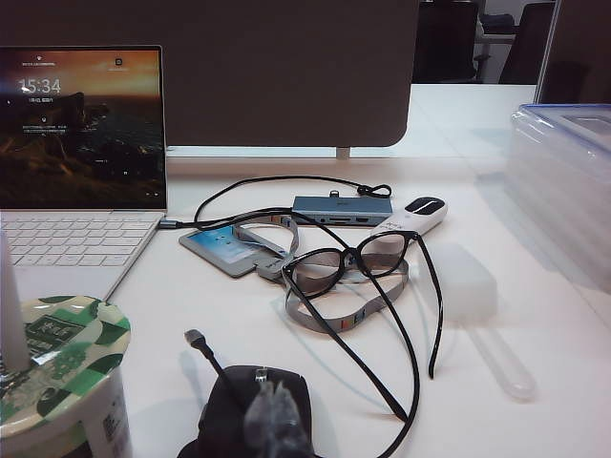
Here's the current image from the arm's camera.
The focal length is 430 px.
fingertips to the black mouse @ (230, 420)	15 cm.
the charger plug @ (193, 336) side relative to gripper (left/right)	Left.
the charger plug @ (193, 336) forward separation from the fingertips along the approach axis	14 cm.
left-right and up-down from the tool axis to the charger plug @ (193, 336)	7 cm to the left / 13 cm down.
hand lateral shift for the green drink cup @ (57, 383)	10 cm to the left.
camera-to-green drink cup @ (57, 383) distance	18 cm.
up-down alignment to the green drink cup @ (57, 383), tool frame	7 cm down.
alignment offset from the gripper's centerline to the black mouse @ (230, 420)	3 cm to the left / 12 cm down.
